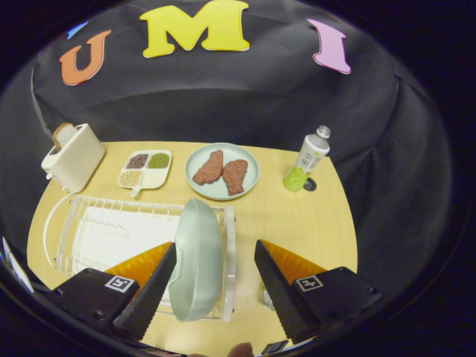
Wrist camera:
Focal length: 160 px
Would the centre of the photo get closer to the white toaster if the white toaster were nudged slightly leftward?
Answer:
no
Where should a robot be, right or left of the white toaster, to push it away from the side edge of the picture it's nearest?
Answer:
left
